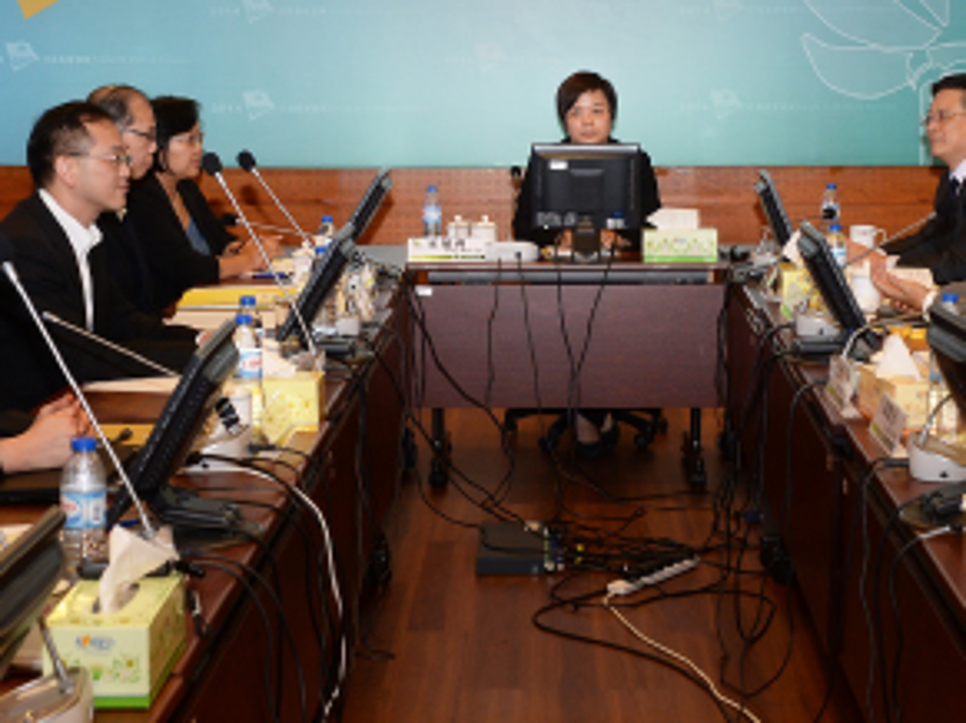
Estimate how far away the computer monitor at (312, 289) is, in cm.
305.6
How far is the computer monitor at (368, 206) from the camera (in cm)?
397.1
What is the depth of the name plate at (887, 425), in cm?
244.9
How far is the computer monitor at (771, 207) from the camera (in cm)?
405.1
